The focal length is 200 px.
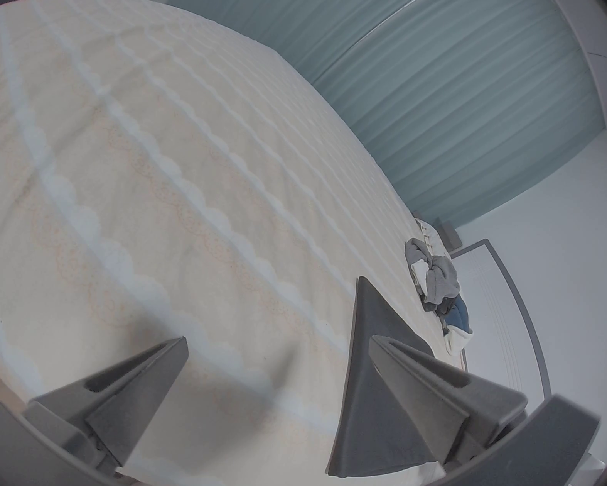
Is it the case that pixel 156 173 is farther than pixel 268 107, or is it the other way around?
pixel 268 107

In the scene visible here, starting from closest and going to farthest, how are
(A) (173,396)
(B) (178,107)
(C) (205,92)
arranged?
(A) (173,396) → (B) (178,107) → (C) (205,92)

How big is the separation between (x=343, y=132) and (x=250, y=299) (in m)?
0.88

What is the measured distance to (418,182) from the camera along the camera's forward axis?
4.931 ft

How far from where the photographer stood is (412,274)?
549 millimetres

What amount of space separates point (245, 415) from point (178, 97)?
29.6cm

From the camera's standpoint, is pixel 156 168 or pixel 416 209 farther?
pixel 416 209

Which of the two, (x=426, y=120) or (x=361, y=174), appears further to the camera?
(x=426, y=120)

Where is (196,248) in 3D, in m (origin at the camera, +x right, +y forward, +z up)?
(-0.071, 0.123, -0.004)

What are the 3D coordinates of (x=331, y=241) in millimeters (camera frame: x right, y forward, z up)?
(36, 263, 2)

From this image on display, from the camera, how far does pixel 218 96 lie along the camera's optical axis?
0.738 feet

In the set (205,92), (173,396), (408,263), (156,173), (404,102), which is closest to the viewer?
(173,396)

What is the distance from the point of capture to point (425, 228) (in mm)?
1318

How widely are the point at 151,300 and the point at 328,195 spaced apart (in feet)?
0.96

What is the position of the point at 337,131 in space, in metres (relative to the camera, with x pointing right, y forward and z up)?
(0.135, 0.699, 0.418)

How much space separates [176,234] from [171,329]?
6.1 centimetres

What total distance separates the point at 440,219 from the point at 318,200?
1.85 meters

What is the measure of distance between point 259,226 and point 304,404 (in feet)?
0.50

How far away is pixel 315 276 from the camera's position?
207mm

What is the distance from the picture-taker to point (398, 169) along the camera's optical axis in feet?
4.85

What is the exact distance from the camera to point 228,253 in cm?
14.0

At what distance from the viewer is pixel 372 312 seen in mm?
251

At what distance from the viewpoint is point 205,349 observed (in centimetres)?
9.7
